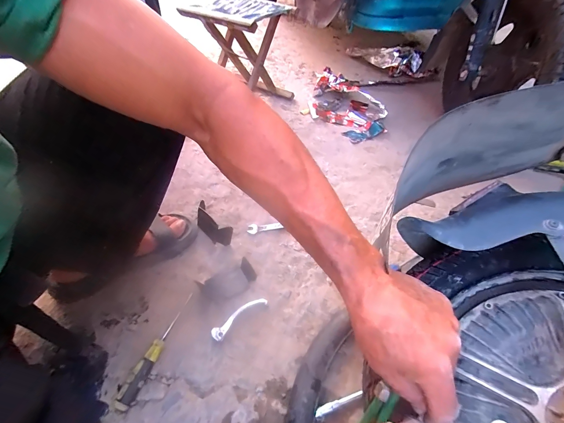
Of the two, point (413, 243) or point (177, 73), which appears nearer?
point (177, 73)

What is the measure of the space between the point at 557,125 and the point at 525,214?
0.11 meters

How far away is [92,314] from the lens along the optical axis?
20.17 inches

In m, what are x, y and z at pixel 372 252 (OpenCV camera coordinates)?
(0.087, 0.040, 0.267)

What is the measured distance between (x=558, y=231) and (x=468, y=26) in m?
0.98

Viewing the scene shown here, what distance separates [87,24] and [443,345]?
1.182 ft

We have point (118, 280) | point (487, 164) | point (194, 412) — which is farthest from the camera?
point (118, 280)

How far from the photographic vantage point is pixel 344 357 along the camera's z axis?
1.602ft

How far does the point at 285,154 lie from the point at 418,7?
3.204 feet

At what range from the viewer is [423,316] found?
23.5 centimetres

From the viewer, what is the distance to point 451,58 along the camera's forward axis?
1.08 metres

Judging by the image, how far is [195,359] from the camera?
0.48 meters

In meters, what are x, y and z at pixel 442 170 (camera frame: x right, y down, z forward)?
(0.211, -0.054, 0.364)

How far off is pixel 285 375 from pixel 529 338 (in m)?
0.34

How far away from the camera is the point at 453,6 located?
0.86 metres

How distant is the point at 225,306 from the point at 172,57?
0.43m

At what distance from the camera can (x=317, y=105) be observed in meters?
1.06

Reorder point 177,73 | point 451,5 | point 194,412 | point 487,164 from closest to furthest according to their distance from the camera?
1. point 177,73
2. point 487,164
3. point 194,412
4. point 451,5

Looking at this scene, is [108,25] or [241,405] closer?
[108,25]

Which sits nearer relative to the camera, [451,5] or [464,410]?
[464,410]

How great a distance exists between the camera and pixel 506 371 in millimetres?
255

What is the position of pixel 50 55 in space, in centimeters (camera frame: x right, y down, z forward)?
(-16.8, -11.3, 20.1)

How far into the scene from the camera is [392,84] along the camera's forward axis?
3.940 feet
